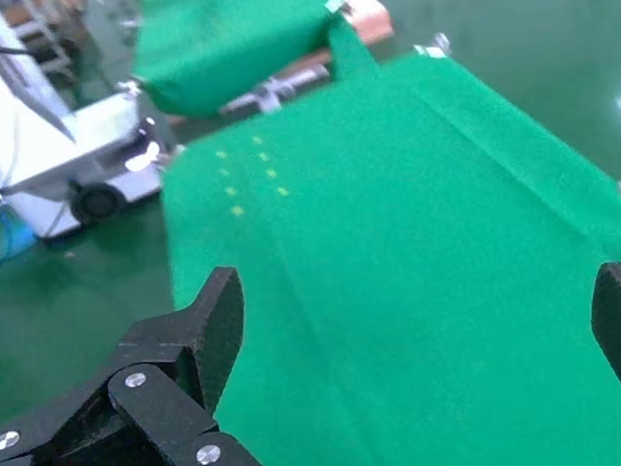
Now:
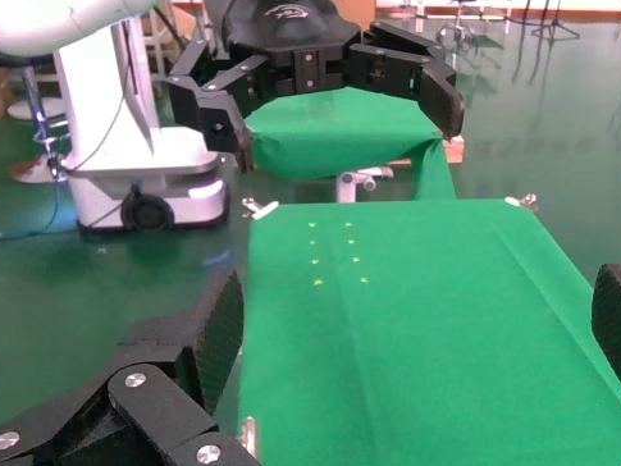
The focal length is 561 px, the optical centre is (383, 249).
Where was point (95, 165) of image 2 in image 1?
[21, 176]
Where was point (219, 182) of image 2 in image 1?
[153, 144]
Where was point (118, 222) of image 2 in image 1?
[73, 221]
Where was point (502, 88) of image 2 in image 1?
out of view
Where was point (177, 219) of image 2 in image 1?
[128, 197]
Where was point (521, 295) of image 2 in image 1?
[448, 147]
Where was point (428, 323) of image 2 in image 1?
[357, 212]
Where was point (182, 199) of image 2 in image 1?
[124, 175]
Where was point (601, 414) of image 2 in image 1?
[550, 242]
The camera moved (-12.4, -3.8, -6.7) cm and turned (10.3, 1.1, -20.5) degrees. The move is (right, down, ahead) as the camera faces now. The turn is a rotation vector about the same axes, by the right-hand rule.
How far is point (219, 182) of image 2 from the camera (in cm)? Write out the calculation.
Match in image 1: (153, 144)
Lens distortion: small
With the camera's turn undone = (153, 144) rotated by (-10.3, -1.1, 20.5) degrees = (180, 170)
Disparity in x = 180 - 219 = -39 px
Pixels from centre = 180 - 383 = -203 px
Depth = (focal length · move right - pixels from centre · move ahead) / disparity = (561 · (-12.4) - (-203) · (-6.7)) / (-39) = (-6956.4 - 1360.1) / (-39) = -8316.5 / (-39) = 213.2 cm
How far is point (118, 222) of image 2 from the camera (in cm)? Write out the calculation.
Match in image 1: (73, 221)
Lens distortion: small
With the camera's turn undone = (73, 221) rotated by (-10.3, -1.1, 20.5) degrees = (74, 211)
Disparity in x = 74 - 118 = -44 px
Pixels from centre = 74 - 383 = -309 px
Depth = (focal length · move right - pixels from centre · move ahead) / disparity = (561 · (-12.4) - (-309) · (-6.7)) / (-44) = (-6956.4 - 2070.3) / (-44) = -9026.7 / (-44) = 205.2 cm
